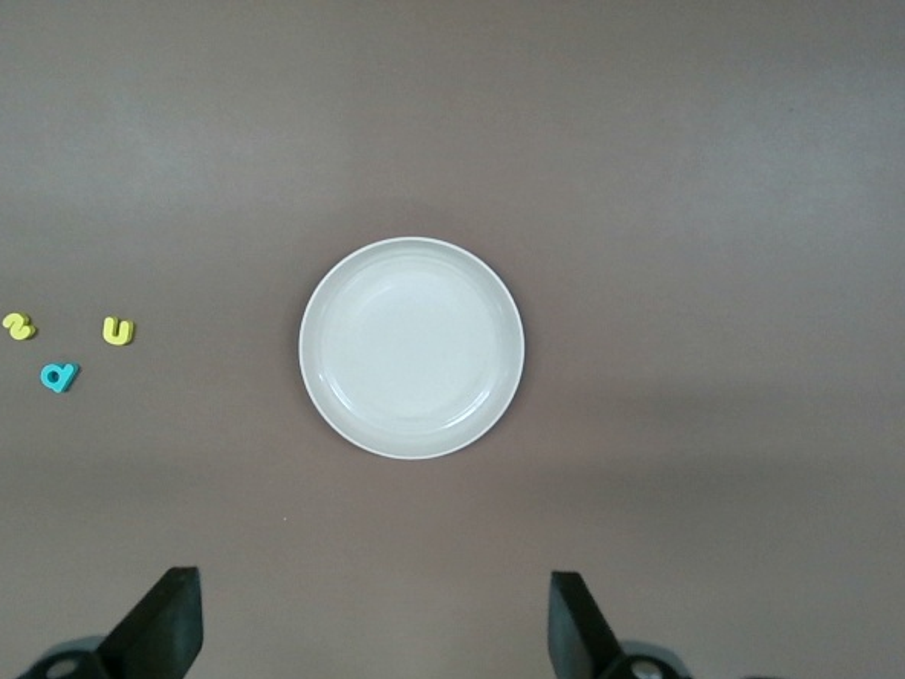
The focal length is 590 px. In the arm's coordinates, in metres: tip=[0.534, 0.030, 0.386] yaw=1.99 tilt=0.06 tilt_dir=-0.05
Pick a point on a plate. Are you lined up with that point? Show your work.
Plate: at (410, 328)
Going straight down, the gripper lands at: (414, 364)
Offset right in the image ≈ -0.004 m
Offset up in the image ≈ 0.033 m
Image right, in the arm's axes = (cos(yaw), sin(yaw)) = (cos(1.99), sin(1.99)) = (-0.407, 0.913)
Image up, in the arm's axes = (-sin(yaw), cos(yaw)) = (-0.913, -0.407)
Move = offset right × image right + offset up × image up = -0.004 × (-0.407, 0.913) + 0.033 × (-0.913, -0.407) = (-0.029, -0.017) m
New position = tip + move = (0.534, 0.030) + (-0.029, -0.017) = (0.505, 0.013) m
Length of the move = √((-0.029)² + (-0.017)²) = 0.034 m
Lined up (within 0.02 m)? 0.034 ≥ 0.02, so no
